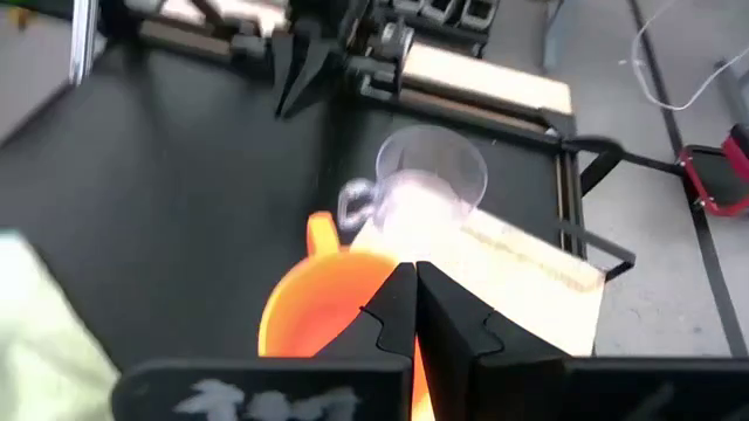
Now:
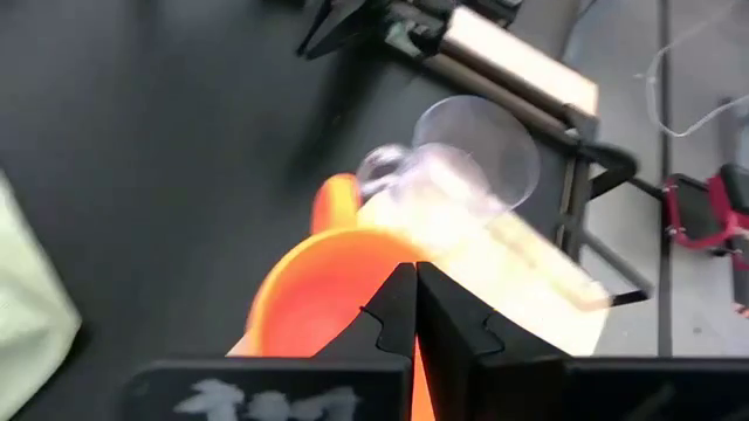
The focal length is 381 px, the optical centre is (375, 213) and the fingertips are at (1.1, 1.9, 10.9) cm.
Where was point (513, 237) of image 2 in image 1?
[498, 238]
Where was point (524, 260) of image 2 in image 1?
[513, 255]
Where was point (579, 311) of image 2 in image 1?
[577, 292]
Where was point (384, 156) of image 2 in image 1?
[355, 192]
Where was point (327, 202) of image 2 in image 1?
[311, 241]
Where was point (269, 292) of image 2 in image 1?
[271, 315]
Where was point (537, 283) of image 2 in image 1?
[529, 274]
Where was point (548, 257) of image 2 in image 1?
[535, 249]
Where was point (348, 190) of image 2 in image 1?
[327, 225]
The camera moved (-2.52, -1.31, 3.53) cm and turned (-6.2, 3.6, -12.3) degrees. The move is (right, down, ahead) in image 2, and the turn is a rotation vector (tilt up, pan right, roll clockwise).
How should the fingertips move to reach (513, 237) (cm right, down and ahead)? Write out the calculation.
Same point in image 1: (498, 238)
Lens distortion: small
Without the rotation = (498, 238) rotated by (6.2, -3.6, 12.3) degrees = (468, 219)
Shift in x = 468 - 513 = -45 px
Pixels from centre = 468 - 375 = 93 px
Depth = (focal length * move right - pixels from centre * move ahead) / shift = (381 * (-2.52) - 93 * 3.53) / (-45) = (-960.12 - 328.29) / (-45) = -1288.41 / (-45) = 28.6 cm
Right of the camera = (x - centre x) * depth / focal length = (513 - 375) * 28.6 / 381 = 10.4 cm
Down from the camera = (y - centre y) * depth / focal length = (237 - 213) * 28.6 / 381 = 1.8 cm
Offset = (right, down, depth) - fingertips = (10.4, 1.8, 28.6) - (1.1, 1.9, 10.9) = (9.3, -0.1, 17.7) cm
Is that point where the fingertips would close? no
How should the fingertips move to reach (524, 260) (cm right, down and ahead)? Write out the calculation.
Same point in image 1: (513, 255)
Lens distortion: small
Without the rotation = (513, 255) rotated by (6.2, -3.6, 12.3) degrees = (478, 239)
Shift in x = 478 - 524 = -46 px
Pixels from centre = 478 - 375 = 103 px
Depth = (focal length * move right - pixels from centre * move ahead) / shift = (381 * (-2.52) - 103 * 3.53) / (-46) = (-960.12 - 363.59) / (-46) = -1323.71 / (-46) = 28.8 cm
Right of the camera = (x - centre x) * depth / focal length = (524 - 375) * 28.8 / 381 = 11.3 cm
Down from the camera = (y - centre y) * depth / focal length = (260 - 213) * 28.8 / 381 = 3.6 cm
Offset = (right, down, depth) - fingertips = (11.3, 3.6, 28.8) - (1.1, 1.9, 10.9) = (10.2, 1.7, 17.9) cm
Is that point where the fingertips would close? no
